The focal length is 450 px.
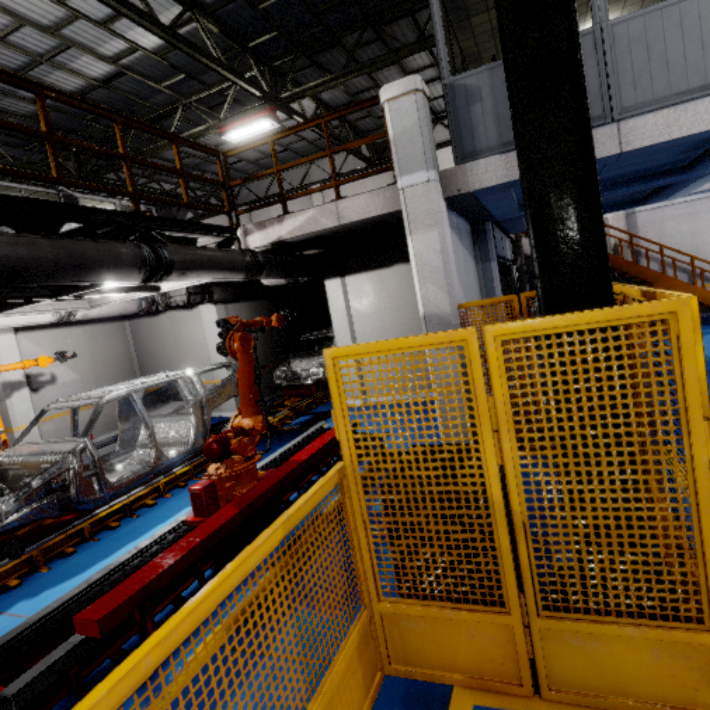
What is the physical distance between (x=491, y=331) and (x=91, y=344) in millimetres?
13564

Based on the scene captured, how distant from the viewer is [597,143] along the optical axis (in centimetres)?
559

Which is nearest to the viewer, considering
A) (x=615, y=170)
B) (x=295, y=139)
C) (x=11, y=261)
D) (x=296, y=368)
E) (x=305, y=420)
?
(x=11, y=261)

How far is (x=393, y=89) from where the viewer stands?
610 cm

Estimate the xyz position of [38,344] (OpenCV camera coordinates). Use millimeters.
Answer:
(-8112, -295, 11870)

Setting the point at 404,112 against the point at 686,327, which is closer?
the point at 686,327

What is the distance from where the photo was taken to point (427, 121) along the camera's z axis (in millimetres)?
6165

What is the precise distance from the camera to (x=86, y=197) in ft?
45.3

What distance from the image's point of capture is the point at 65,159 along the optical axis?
610 inches

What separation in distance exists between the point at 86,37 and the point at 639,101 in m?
10.9

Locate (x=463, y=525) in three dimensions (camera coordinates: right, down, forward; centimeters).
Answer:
(71, 111, 293)

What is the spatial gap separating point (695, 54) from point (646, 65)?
0.50m

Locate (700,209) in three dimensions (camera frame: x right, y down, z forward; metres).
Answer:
(11.68, -4.92, 14.58)

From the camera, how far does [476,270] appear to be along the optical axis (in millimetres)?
9754

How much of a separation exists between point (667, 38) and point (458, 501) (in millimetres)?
6085

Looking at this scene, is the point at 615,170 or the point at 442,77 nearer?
the point at 442,77

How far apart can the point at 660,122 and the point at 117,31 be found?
35.2 feet

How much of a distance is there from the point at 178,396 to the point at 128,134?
31.7ft

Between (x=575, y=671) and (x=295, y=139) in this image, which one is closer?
(x=575, y=671)

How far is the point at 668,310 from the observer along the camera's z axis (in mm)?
2086

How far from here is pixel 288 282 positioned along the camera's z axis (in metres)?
9.95

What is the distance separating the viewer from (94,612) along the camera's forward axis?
11.2ft

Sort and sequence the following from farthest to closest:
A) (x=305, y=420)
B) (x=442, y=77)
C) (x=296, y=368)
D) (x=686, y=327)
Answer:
(x=296, y=368)
(x=305, y=420)
(x=442, y=77)
(x=686, y=327)
